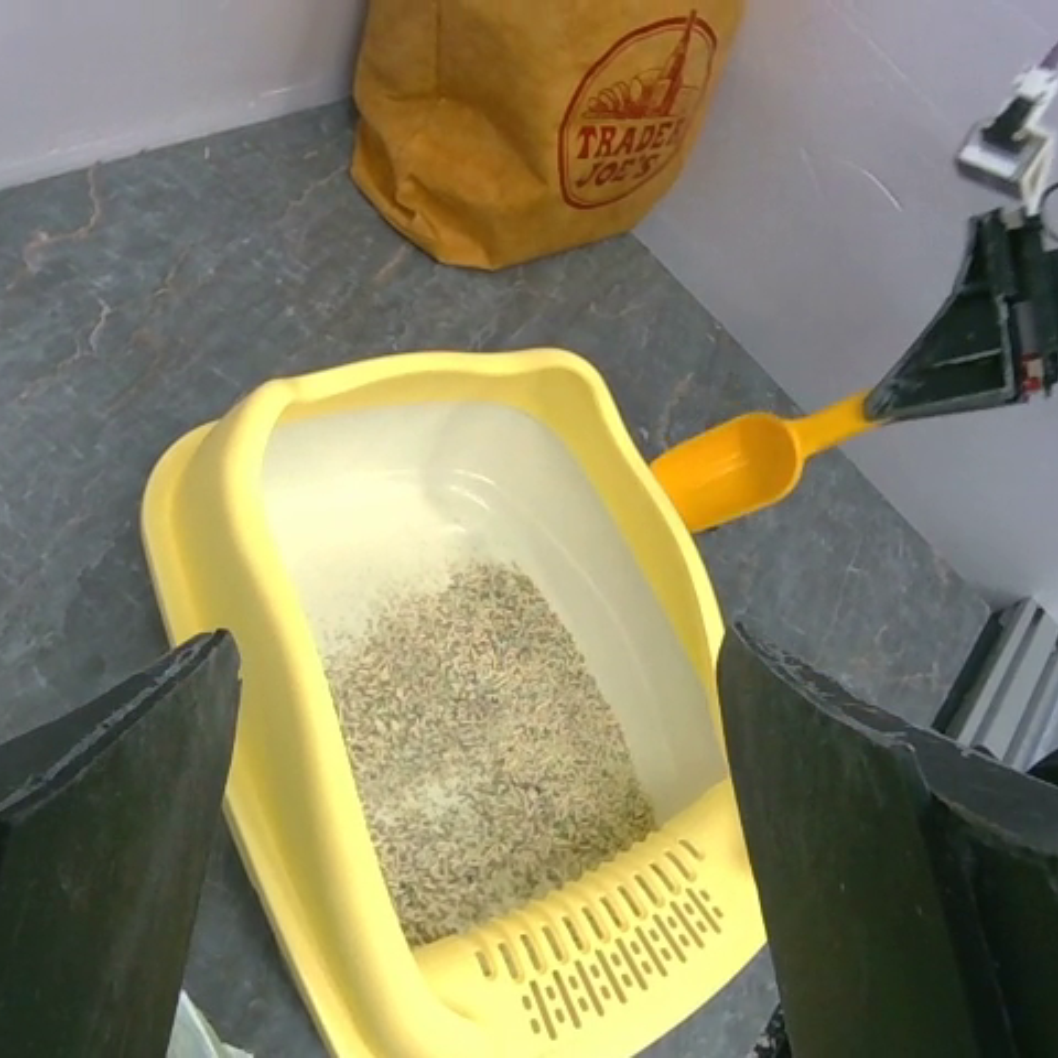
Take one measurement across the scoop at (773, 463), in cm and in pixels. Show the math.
Physical size ≈ 5.7 cm
Edge pixels: (751, 412), (787, 493)
Size in pixels = √((787 − 751)² + (493 − 412)²) = 89 px
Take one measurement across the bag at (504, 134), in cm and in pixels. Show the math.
Physical size ≈ 27.7 cm
Edge pixels: (355, 134), (695, 134)
Size in pixels = 695 − 355 = 340 px
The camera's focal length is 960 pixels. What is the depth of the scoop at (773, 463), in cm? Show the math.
Distance from the camera = focal length × physical size / size in pixels = 960 × 5.7 / 89 = 61.5 cm
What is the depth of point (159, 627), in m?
0.516
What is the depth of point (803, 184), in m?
0.823
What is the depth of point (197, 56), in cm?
66.2
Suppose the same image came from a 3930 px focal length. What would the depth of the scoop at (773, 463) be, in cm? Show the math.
Distance from the camera = focal length × physical size / size in pixels = 3930 × 5.7 / 89 = 251.7 cm
